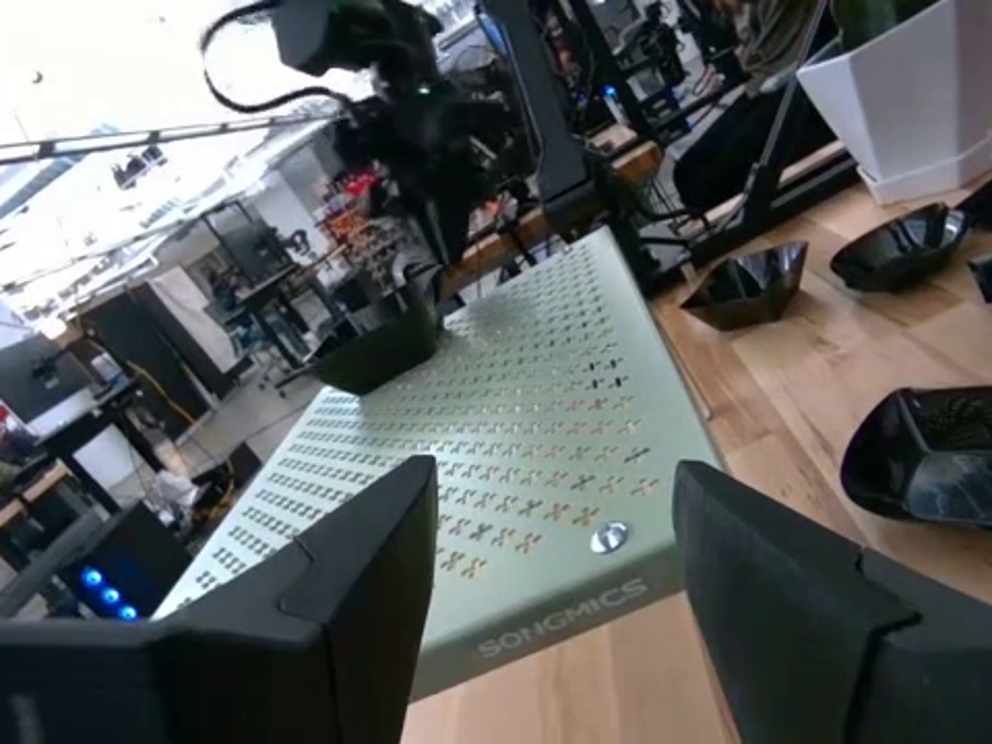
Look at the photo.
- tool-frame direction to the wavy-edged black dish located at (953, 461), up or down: Down.
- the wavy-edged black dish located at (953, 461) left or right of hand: Right.
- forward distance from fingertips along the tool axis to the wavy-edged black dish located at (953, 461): 16.7cm.
